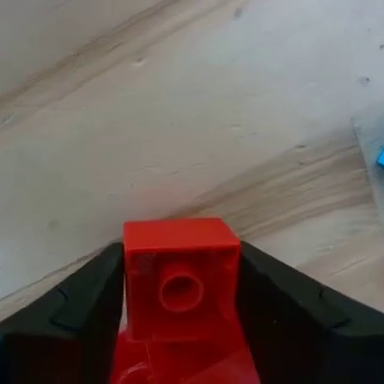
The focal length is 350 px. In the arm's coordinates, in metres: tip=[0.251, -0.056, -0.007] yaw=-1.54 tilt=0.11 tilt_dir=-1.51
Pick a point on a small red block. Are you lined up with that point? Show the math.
Small red block: pixel (179, 279)
Spot straight below the gripper: (179, 255)
Offset right in the picture ≈ -0.003 m
Offset up in the picture ≈ 0.003 m
Picture right, in the arm's axes = (cos(yaw), sin(yaw)) = (cos(-1.54), sin(-1.54)) = (0.031, -1.000)
Picture up, in the arm's axes = (-sin(yaw), cos(yaw)) = (1.000, 0.031)
Move = offset right * picture right + offset up * picture up = -0.003 * (0.031, -1.000) + 0.003 * (1.000, 0.031) = (0.003, 0.003) m
Goal = tip + move = (0.251, -0.056) + (0.003, 0.003) = (0.254, -0.053) m
Distance to move = sqrt(0.003^2 + 0.003^2) = 0.004 m
Lined up (within 0.02 m)? 0.004 < 0.02, so yes
